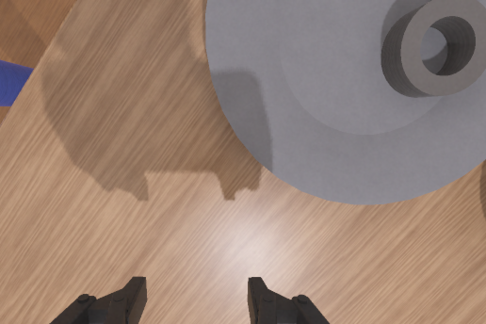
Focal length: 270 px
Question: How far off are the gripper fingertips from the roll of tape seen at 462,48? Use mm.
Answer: The gap between the jaw tips and the roll of tape seen at 462,48 is about 207 mm.

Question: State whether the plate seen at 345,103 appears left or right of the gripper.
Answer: To line up with the plate seen at 345,103, the gripper must shift right.

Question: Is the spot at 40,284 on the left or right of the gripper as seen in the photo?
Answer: To reach the spot at 40,284, the hand has to go left.

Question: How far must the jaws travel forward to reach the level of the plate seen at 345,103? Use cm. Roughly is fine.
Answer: The forward distance from the fingertips along the gripper's axis to the plate seen at 345,103 is 6 cm.

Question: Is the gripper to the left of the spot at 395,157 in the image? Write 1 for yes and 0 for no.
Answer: 1

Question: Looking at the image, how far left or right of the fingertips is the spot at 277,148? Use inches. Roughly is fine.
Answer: To line the gripper up with the spot at 277,148, it needs to move 2 in right.

